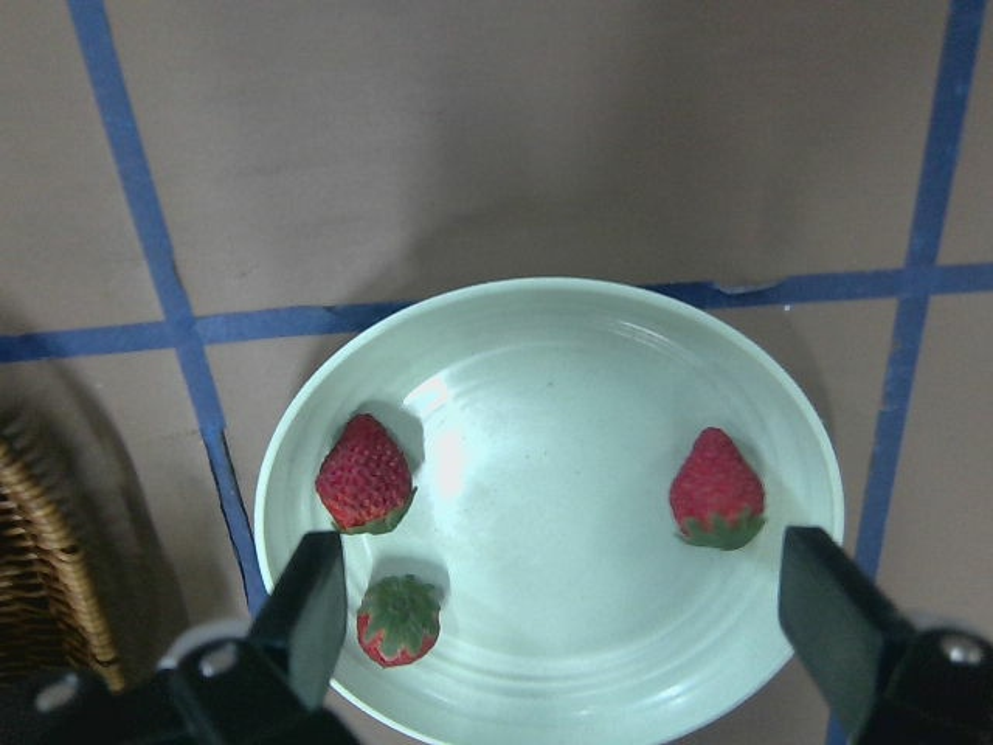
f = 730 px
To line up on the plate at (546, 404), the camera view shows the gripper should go up.
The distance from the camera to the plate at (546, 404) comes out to 9.4 inches.
